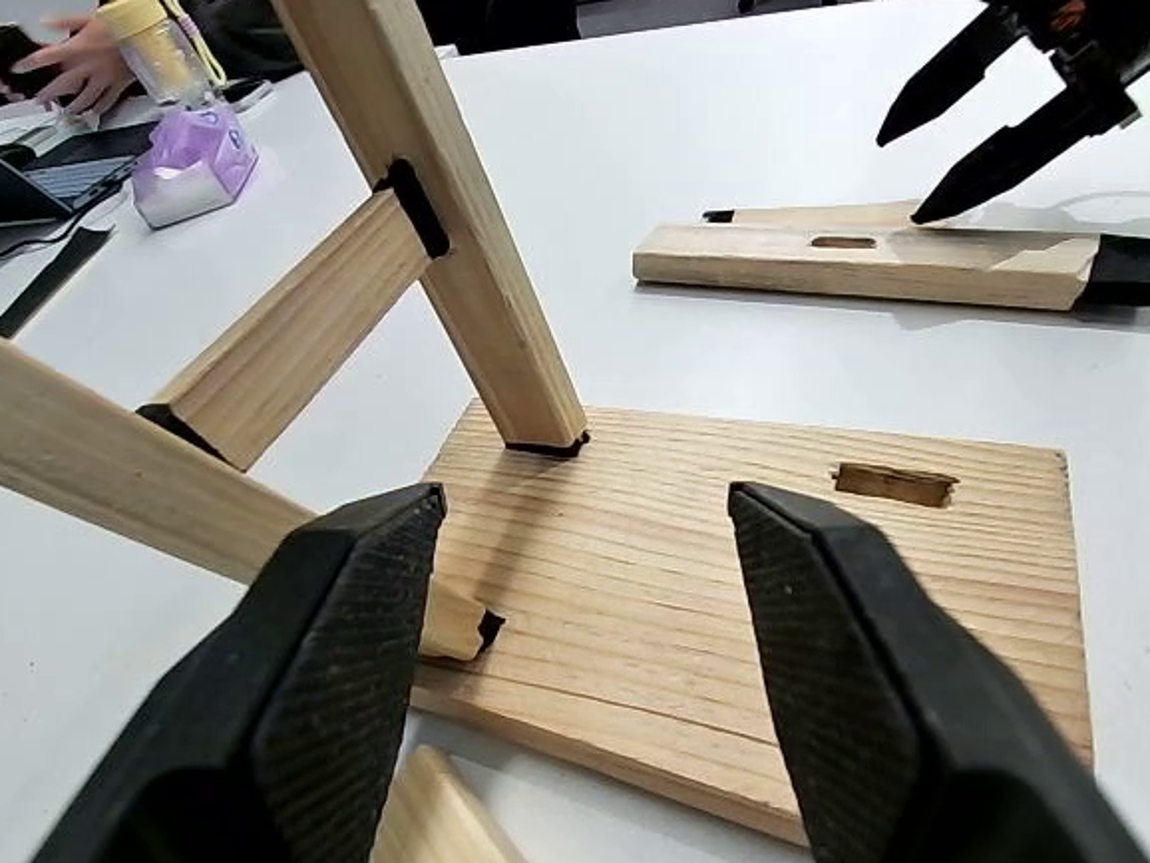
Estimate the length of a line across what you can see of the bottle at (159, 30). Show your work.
Actual size ≈ 8.2 cm
Edge pixels: (124, 54), (184, 15)
Apparent size = sqrt((184 - 124)^2 + (54 - 15)^2) = 72 px
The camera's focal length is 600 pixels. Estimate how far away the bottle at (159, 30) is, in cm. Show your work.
Depth = focal length * actual size / apparent size = 600 * 8.2 / 72 = 68.3 cm
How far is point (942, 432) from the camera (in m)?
0.249
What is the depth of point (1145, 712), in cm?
17.3
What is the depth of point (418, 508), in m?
0.091
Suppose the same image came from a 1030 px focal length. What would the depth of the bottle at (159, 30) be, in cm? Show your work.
Depth = focal length * actual size / apparent size = 1030 * 8.2 / 72 = 117.3 cm
